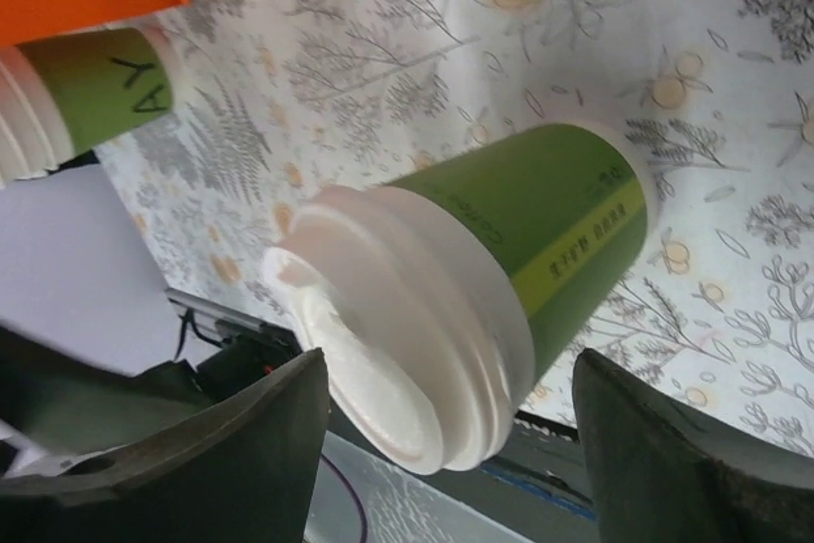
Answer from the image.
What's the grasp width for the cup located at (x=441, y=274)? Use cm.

Around 7.2 centimeters, I'd say.

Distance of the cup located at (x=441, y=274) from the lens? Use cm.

Its depth is about 13.1 centimeters.

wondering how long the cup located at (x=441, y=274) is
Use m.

That's around 0.118 meters.

